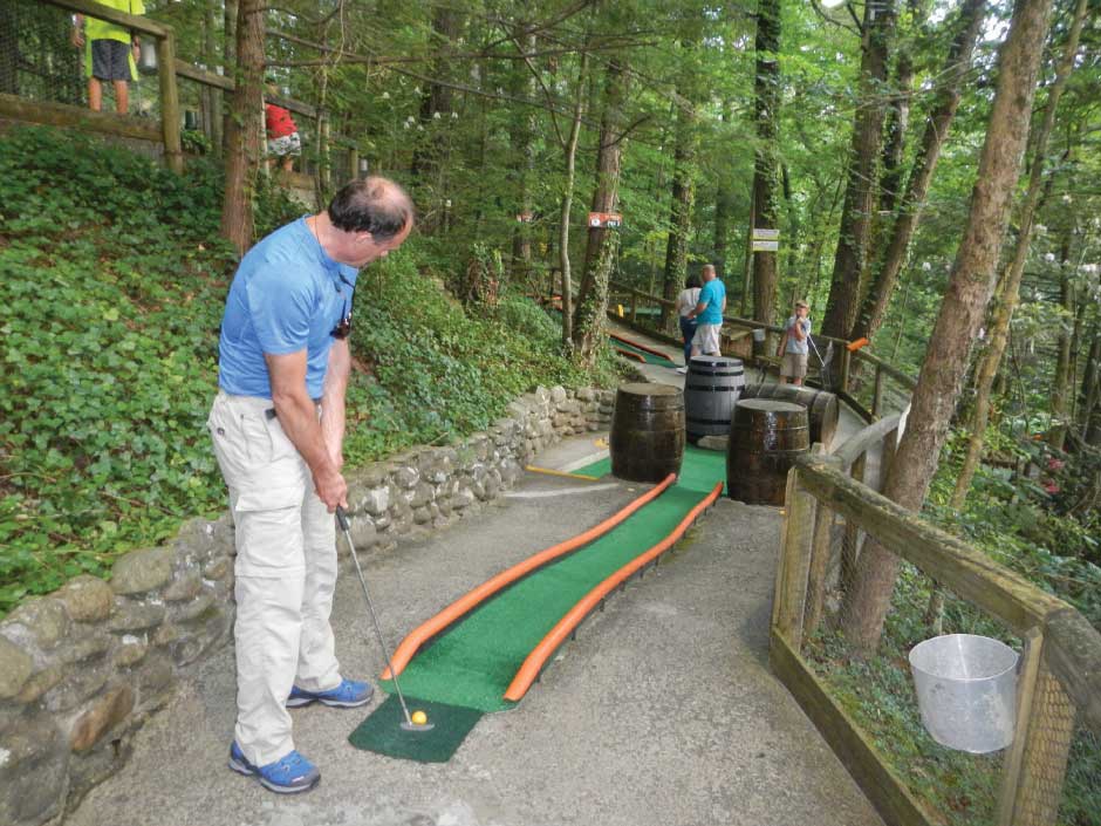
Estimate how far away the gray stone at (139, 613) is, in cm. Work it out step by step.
Endpoints: (112, 614), (164, 618)
True size ~ 19.7 cm
Apparent size = sqrt((164 - 112)**2 + (618 - 614)**2) = 52 px
Focal length ~ 750 px
Distance = focal length * true size / apparent size = 750 * 19.7 / 52 = 284.1 cm
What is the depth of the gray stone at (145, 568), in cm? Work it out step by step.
Endpoints: (111, 571), (172, 571)
True size ~ 23.5 cm
Apparent size = 172 - 111 = 61 px
Distance = focal length * true size / apparent size = 750 * 23.5 / 61 = 288.9 cm
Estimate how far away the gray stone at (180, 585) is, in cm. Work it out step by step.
Endpoints: (165, 589), (201, 589)
True size ~ 14.9 cm
Apparent size = 201 - 165 = 36 px
Distance = focal length * true size / apparent size = 750 * 14.9 / 36 = 310.4 cm
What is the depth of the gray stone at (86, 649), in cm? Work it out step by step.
Endpoints: (60, 657), (108, 638)
True size ~ 17.8 cm
Apparent size = sqrt((108 - 60)**2 + (657 - 638)**2) = 52 px
Distance = focal length * true size / apparent size = 750 * 17.8 / 52 = 256.7 cm
